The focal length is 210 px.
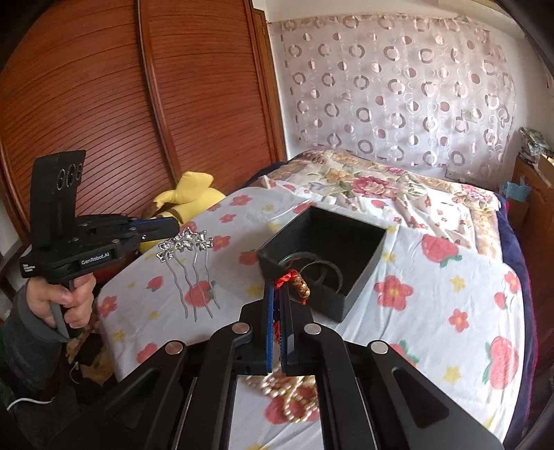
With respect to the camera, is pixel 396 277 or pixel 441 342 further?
pixel 396 277

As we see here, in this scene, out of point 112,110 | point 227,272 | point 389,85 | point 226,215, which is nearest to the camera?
point 227,272

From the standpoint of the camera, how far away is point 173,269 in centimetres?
34.6

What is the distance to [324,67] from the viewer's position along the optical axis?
1.533 metres

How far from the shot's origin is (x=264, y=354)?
0.225ft

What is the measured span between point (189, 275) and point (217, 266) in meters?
0.051

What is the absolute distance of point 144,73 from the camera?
1.858ft

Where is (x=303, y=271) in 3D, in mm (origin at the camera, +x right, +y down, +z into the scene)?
(36, 50, 281)

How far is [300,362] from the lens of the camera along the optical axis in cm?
6.7

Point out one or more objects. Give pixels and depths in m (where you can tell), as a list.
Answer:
- yellow plush toy [189,194]: 0.716 m
- wooden wardrobe [139,104]: 0.619 m
- red cord bracelet [294,282]
- silver hair comb [185,244]: 0.219 m
- black open box [325,256]

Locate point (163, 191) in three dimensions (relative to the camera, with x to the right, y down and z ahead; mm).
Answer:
(-508, -191, 857)

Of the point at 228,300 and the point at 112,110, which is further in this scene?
the point at 112,110

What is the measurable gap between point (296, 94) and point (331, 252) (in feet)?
7.039

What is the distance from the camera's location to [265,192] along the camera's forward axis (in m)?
0.523

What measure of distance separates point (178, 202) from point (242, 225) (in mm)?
426

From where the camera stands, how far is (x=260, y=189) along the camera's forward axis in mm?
538

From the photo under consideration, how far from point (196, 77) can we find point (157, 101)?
241mm

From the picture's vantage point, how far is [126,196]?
0.714m
